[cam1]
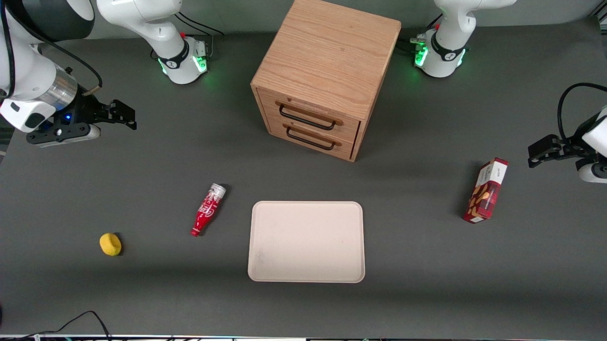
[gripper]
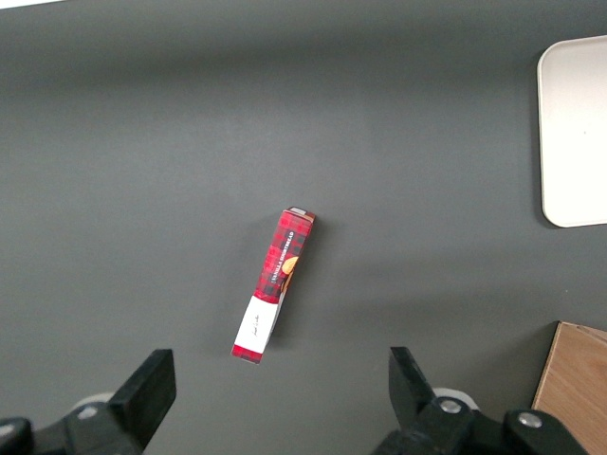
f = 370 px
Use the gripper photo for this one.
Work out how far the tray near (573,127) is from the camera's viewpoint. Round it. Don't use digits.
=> twenty-one inches
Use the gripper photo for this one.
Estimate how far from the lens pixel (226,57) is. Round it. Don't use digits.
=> twenty-one inches
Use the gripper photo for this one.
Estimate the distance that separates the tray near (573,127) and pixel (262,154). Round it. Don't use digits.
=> eighteen inches
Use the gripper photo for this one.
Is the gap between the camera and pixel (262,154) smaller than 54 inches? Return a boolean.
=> true
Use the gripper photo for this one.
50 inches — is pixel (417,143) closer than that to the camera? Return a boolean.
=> true
